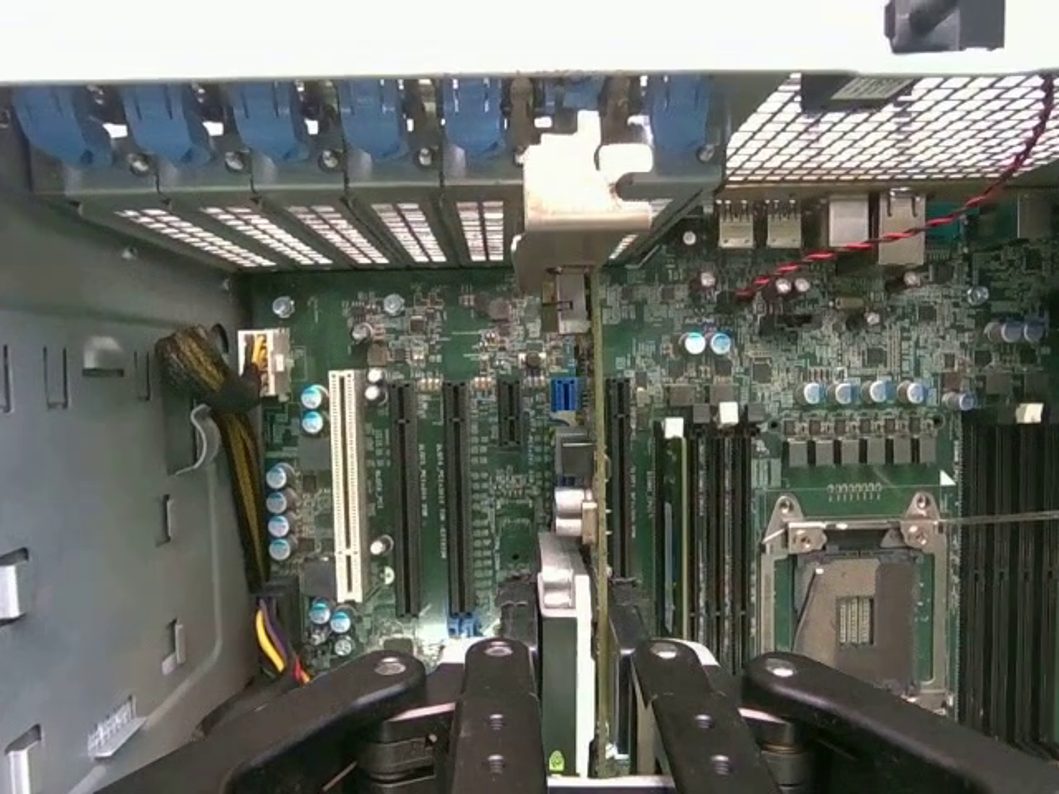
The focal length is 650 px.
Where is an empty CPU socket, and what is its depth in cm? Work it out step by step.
Position in the image: (852, 606)
Opposite edges: (775, 599), (947, 599)
Size in pixels = 947 - 775 = 172 px
Physical size ≈ 7.1 cm
Depth = focal length · physical size / size in pixels = 650 · 7.1 / 172 = 26.8 cm
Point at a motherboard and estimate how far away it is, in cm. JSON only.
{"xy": [498, 339], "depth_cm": 25.0}
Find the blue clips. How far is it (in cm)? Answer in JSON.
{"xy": [273, 114], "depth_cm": 12.5}
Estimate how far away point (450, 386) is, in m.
0.239
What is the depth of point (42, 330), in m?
0.142
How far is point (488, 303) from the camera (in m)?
0.248
